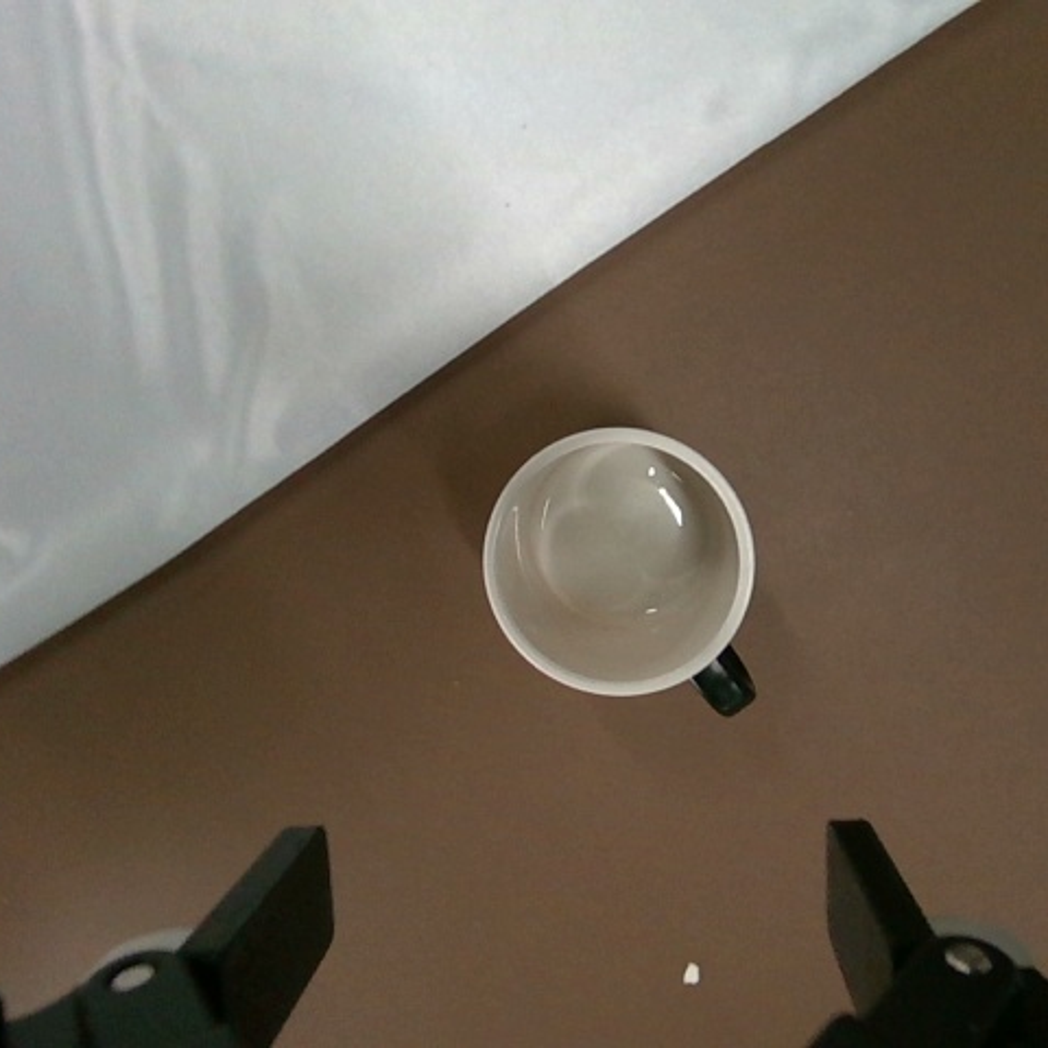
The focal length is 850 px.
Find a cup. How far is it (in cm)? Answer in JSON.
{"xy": [618, 536], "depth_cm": 37.9}
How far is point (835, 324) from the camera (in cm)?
36.8
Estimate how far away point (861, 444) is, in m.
0.374
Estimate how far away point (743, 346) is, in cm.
37.0
